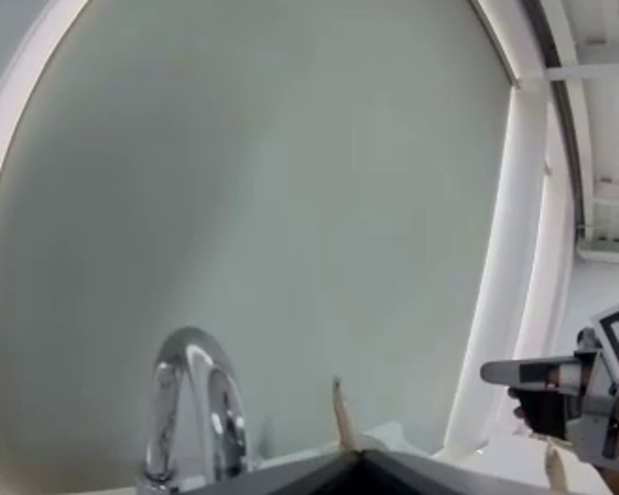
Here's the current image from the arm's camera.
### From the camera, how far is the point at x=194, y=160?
425 mm.

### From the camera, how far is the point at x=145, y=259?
379 mm.

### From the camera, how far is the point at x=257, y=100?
488 mm.

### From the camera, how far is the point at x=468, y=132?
1019 mm.

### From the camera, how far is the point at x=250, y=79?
478 mm.

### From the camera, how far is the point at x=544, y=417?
201 mm.

